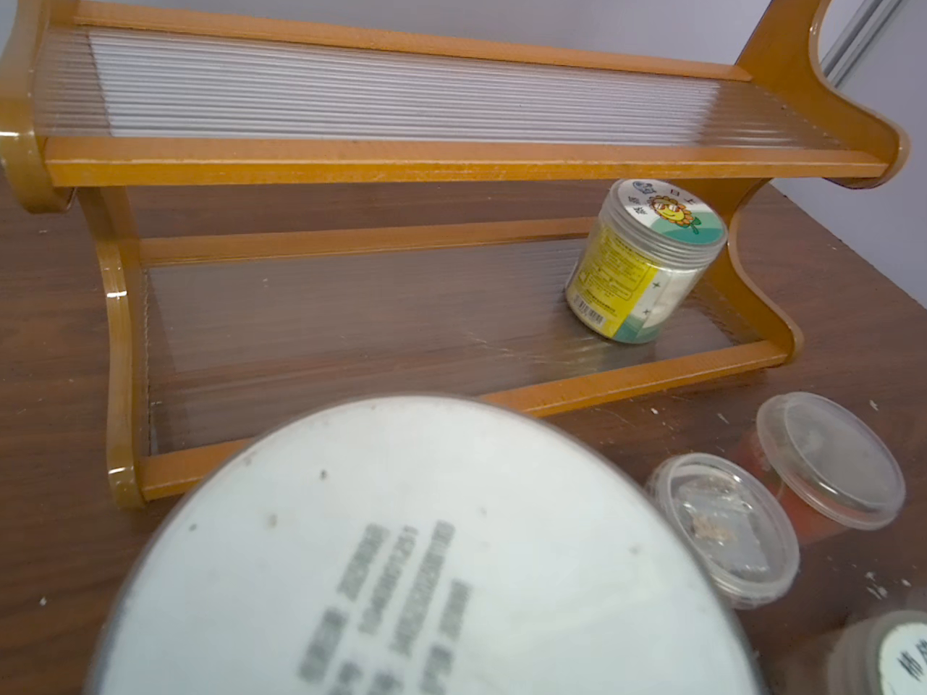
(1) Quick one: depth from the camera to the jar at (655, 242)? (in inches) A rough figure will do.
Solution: 13 inches
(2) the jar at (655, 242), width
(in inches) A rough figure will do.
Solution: 3 inches
